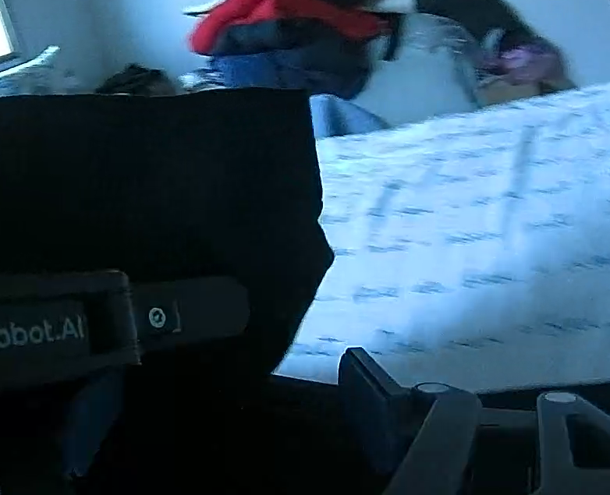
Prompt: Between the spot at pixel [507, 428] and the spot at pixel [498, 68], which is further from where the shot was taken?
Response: spot at pixel [498, 68]

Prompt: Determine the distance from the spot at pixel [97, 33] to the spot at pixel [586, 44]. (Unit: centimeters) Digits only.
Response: 284

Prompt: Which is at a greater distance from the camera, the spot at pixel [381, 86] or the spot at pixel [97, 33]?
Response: spot at pixel [97, 33]

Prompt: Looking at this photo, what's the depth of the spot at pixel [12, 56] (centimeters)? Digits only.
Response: 295

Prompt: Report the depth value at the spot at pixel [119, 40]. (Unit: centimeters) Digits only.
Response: 332

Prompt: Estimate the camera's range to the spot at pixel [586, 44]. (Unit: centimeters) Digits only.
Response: 223

